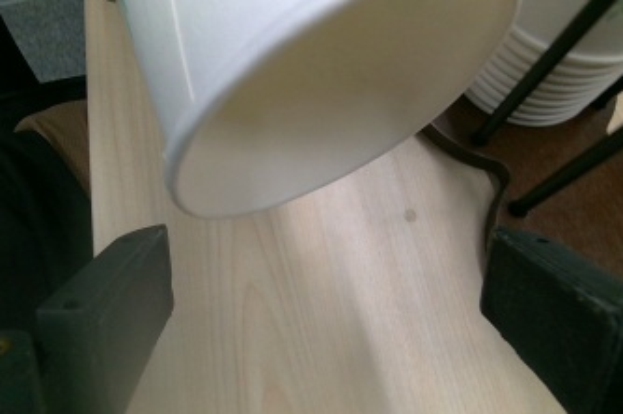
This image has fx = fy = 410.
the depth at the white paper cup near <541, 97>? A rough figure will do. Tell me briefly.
About 17 cm from the camera.
